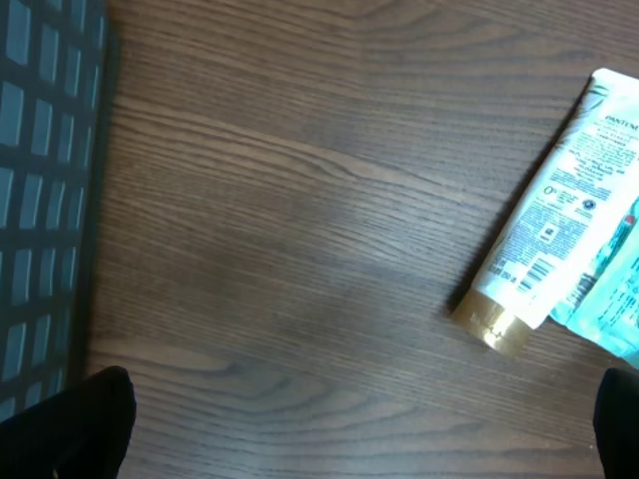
**If the gold cap at (480, 315) is towed to the right on screen, is it being pulled toward the white tube at (635, 119)?**
yes

**Scanning the photo from top to bottom, which of the gold cap at (480, 315) or the white tube at (635, 119) would you reach first?**
the white tube

**Were the white tube at (635, 119) exchanged with an item placed at the very middle of the picture, in which direction, right or left, would the white tube at (635, 119) be carried?**
left

